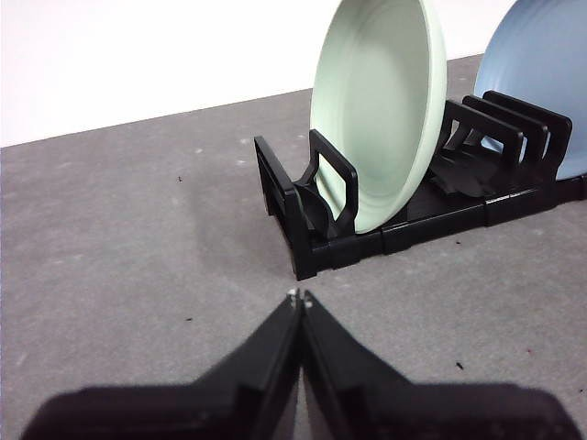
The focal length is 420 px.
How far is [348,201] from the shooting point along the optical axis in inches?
12.59

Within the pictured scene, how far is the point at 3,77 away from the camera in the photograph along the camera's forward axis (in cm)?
65.1

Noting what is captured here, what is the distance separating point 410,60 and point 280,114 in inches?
15.42

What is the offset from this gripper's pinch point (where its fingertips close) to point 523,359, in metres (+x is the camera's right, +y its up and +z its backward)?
(0.128, -0.051, -0.120)

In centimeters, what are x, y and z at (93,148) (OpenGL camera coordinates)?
(-31.5, 11.0, -63.6)

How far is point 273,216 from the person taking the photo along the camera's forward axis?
410mm

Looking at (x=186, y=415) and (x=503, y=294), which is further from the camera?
(x=503, y=294)

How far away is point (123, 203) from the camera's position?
1.545 ft

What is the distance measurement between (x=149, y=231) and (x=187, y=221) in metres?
0.037

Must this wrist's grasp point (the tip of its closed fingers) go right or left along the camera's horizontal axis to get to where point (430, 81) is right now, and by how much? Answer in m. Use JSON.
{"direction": "right", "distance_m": 0.076}

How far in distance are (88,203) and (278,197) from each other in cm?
26.6

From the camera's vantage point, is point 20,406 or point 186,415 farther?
point 20,406

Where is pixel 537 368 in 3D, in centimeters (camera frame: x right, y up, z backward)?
(13.4, -8.4, -23.7)

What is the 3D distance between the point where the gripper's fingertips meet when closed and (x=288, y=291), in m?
0.195

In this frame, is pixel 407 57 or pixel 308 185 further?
pixel 308 185

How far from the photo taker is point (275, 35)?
29.02 inches

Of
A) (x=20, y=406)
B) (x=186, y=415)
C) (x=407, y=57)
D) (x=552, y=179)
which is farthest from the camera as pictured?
(x=552, y=179)

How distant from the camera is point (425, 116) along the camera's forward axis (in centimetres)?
25.5

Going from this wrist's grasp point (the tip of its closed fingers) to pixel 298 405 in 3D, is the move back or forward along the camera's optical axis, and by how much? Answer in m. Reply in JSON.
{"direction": "forward", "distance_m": 0.112}

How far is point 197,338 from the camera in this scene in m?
0.286

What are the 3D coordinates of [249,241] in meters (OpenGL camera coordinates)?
(-0.046, -0.019, -0.379)

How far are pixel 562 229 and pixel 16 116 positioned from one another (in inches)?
30.67

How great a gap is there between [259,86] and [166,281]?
52.5cm

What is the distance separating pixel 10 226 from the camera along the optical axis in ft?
1.485

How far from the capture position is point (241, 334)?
285 mm

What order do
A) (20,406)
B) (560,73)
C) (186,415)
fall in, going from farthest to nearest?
(560,73), (20,406), (186,415)

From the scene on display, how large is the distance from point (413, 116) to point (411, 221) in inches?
3.32
